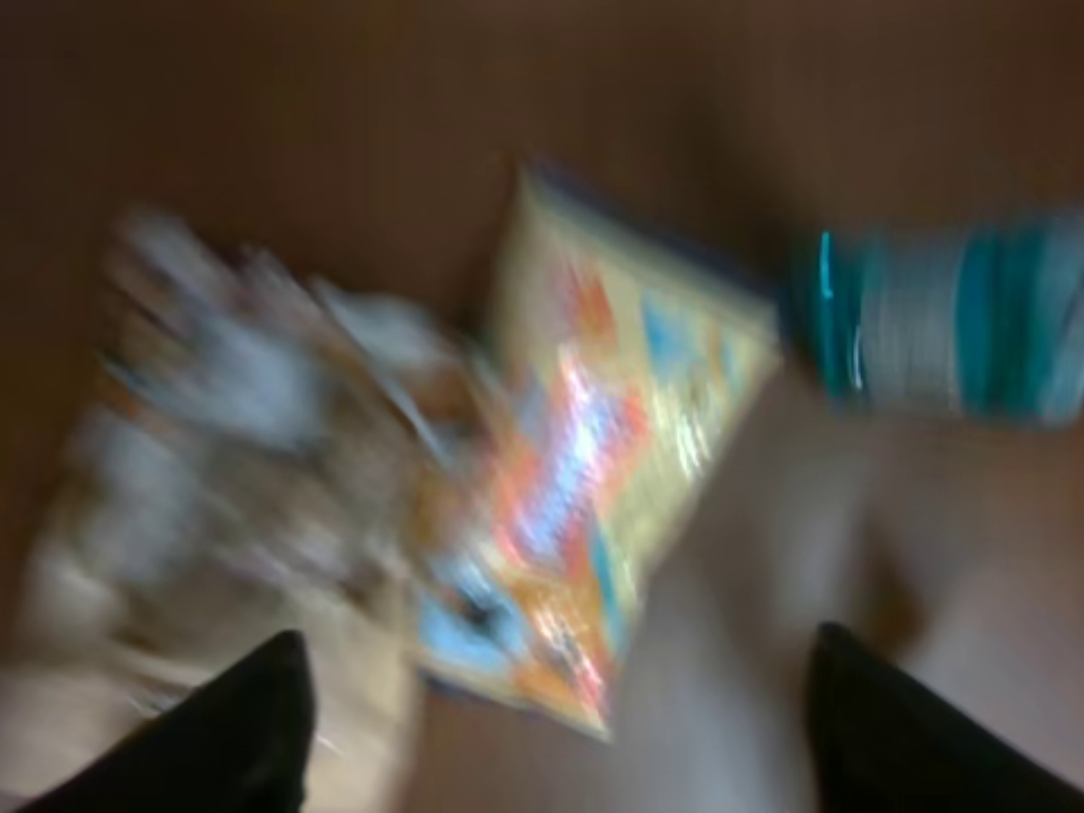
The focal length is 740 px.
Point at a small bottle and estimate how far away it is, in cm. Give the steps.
Location: (972, 324)
Endpoints: (1008, 226), (1008, 418)
Apparent span = 418 − 226 = 192 px
Actual span ≈ 8.5 cm
Distance from the camera = focal length × actual span ÷ apparent span = 740 × 8.5 ÷ 192 = 32.8 cm
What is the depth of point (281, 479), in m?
0.317
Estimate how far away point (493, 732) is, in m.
0.372
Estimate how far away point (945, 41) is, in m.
0.424
